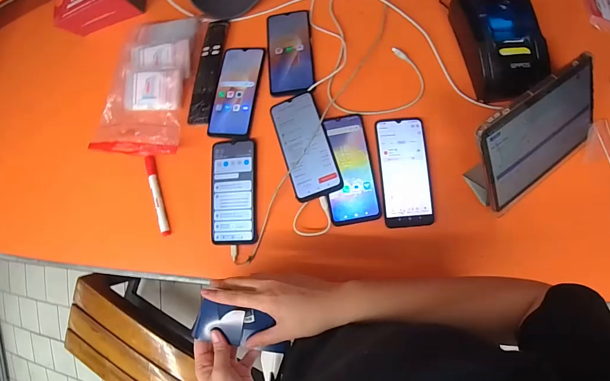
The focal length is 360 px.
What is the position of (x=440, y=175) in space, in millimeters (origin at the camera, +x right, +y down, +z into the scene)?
(203, -26, 522)

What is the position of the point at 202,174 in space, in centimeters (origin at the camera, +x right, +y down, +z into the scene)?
(-16.5, -3.0, 57.2)

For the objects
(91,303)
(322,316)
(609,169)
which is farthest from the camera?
(91,303)

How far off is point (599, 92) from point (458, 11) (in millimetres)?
306

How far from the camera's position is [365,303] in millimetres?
373

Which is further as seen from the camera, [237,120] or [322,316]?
[237,120]

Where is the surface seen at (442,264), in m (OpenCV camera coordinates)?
(0.202, 0.106, 0.498)

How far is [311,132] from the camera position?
21.37 inches

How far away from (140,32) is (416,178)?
574 mm

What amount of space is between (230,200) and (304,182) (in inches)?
4.67

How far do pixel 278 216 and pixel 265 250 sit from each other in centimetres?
5.5

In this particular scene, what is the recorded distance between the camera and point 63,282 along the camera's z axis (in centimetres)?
139.9

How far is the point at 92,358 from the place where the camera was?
0.93 metres

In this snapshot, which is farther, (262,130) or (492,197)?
(262,130)

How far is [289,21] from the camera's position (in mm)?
586

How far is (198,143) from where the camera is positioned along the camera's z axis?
1.896 ft

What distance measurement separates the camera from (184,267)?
56.3cm

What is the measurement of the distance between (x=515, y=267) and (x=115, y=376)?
1.11m

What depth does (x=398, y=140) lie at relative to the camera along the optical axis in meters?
0.53

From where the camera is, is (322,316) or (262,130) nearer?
(322,316)

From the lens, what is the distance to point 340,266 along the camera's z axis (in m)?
0.52

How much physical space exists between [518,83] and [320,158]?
32.9 centimetres

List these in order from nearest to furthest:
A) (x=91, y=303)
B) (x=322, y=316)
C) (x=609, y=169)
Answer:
(x=322, y=316) → (x=609, y=169) → (x=91, y=303)
